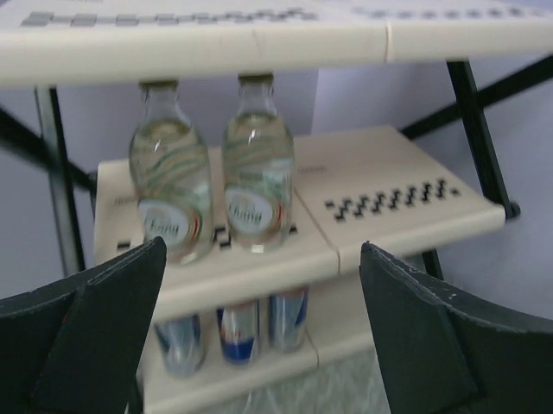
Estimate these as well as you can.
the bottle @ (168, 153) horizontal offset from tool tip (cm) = left 7.9
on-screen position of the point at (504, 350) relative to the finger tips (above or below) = below
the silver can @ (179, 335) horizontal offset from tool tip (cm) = left 10.3
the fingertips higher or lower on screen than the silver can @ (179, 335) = higher
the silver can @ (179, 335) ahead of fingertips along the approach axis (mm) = 49
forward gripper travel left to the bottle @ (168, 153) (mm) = 117
